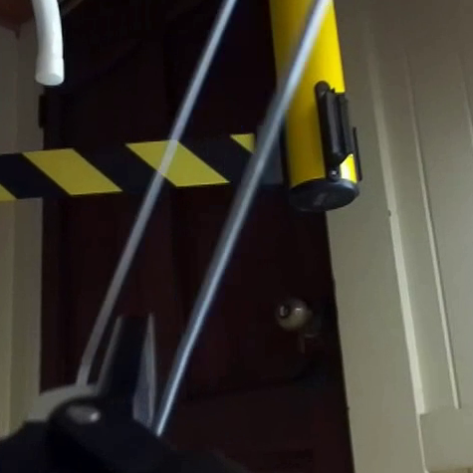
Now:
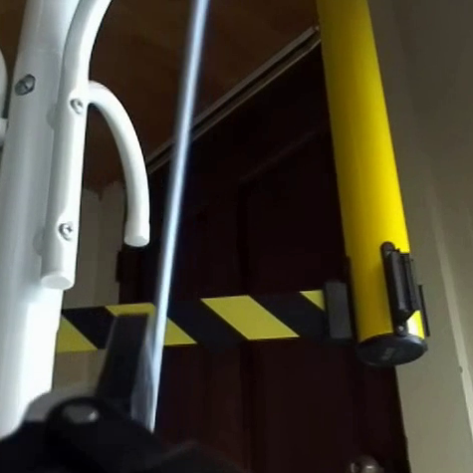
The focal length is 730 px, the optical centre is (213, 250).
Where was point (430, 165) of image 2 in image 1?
[367, 1]
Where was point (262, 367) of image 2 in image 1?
[193, 215]
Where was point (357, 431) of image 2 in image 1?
[287, 275]
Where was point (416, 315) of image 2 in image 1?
[349, 158]
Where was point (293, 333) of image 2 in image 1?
[223, 179]
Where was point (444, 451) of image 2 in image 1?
[370, 293]
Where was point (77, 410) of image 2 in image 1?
on the gripper
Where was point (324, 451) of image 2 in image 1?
[253, 295]
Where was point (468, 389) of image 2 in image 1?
[395, 232]
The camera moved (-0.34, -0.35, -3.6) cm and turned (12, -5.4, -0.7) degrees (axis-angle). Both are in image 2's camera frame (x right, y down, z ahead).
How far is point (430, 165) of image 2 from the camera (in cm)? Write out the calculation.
In image 1: (367, 1)
Lens distortion: small
With the camera's turn undone = (367, 1) rotated by (-12, 5.4, 0.7) degrees = (434, 161)
Parallax in x = 434 − 430 = 4 px, too small to triangulate
Estimated depth ≈ 135.6 cm
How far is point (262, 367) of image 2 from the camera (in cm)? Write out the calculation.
In image 1: (193, 215)
Lens distortion: small
With the camera's turn undone = (193, 215) rotated by (-12, 5.4, 0.7) degrees = (262, 369)
Parallax in y = 369 − 367 = 2 px, too small to triangulate
Estimated depth ≈ 153.8 cm
